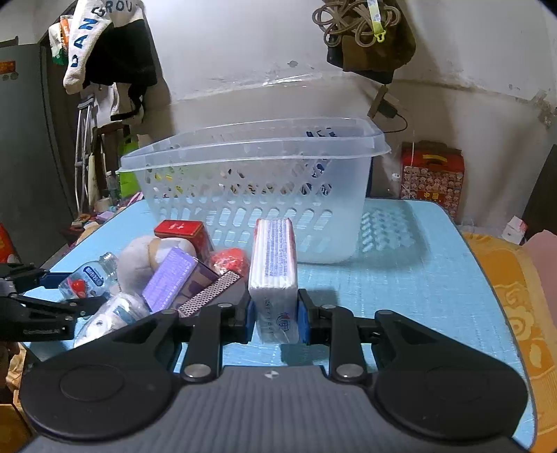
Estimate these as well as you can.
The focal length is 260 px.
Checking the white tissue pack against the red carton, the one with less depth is the white tissue pack.
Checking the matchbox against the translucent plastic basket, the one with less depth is the matchbox.
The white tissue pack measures 2.2 cm across.
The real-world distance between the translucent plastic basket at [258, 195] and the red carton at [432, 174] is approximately 87.3 cm.
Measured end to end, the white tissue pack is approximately 7.1 cm.
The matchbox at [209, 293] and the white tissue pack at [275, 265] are 7.6 cm apart.
